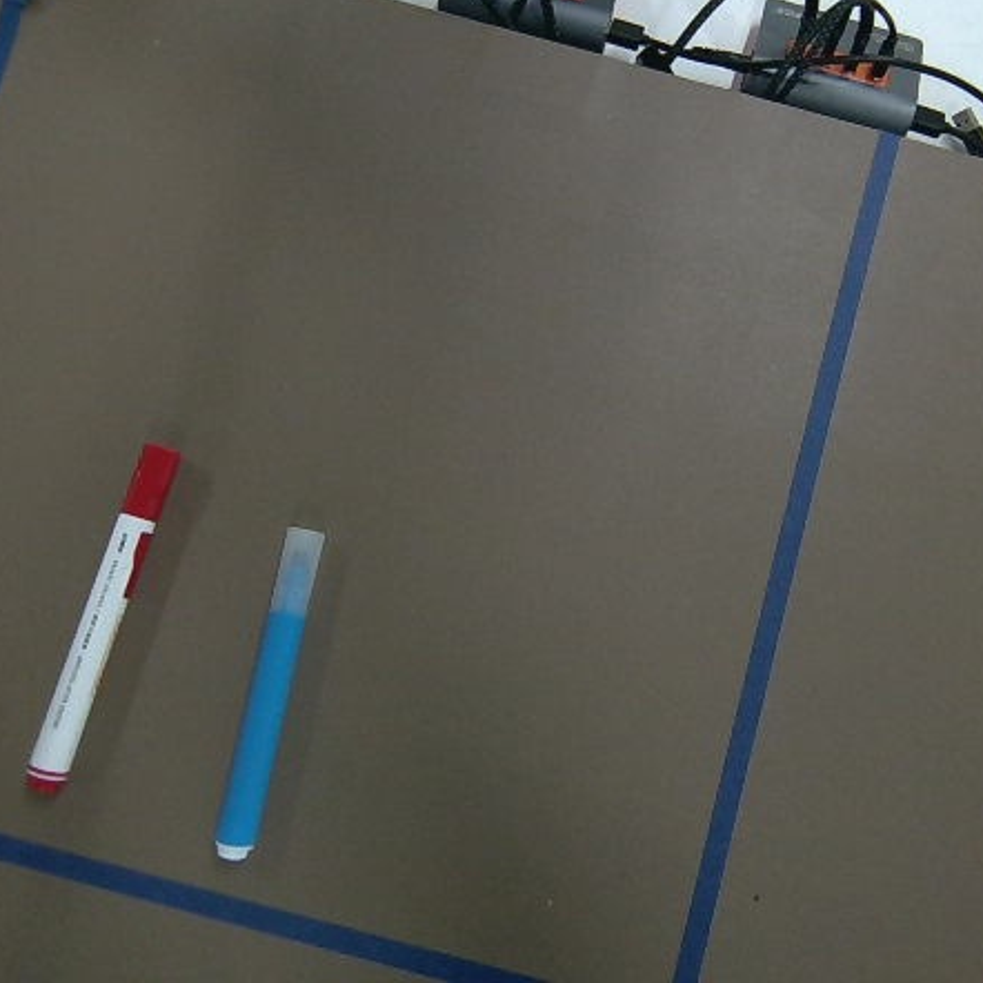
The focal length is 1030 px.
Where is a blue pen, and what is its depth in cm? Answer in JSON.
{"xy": [239, 821], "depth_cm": 40.7}
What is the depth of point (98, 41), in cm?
46.7
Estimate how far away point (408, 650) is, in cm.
43.2
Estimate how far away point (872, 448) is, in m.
0.46
